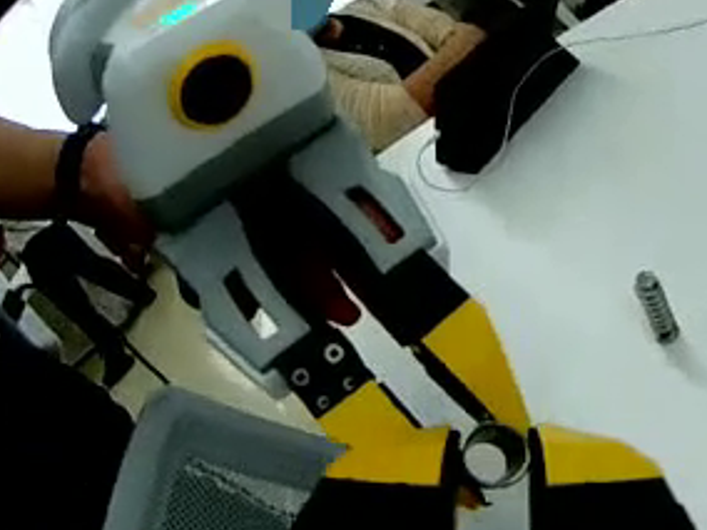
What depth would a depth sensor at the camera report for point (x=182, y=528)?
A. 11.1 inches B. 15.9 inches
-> A
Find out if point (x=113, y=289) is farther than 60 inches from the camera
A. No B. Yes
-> B
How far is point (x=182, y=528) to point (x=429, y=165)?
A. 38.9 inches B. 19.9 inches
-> B
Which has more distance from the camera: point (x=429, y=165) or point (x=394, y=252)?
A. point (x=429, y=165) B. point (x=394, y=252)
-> A
